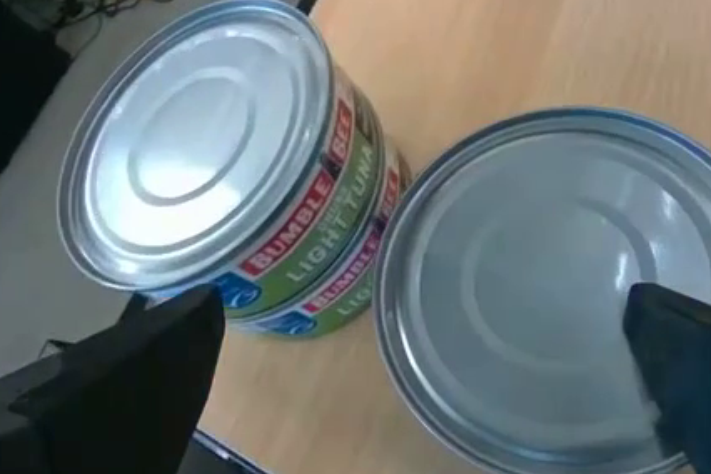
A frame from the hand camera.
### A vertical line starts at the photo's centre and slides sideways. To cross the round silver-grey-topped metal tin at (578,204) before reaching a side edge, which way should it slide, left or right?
Right

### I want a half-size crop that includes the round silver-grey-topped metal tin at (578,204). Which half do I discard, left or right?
Left

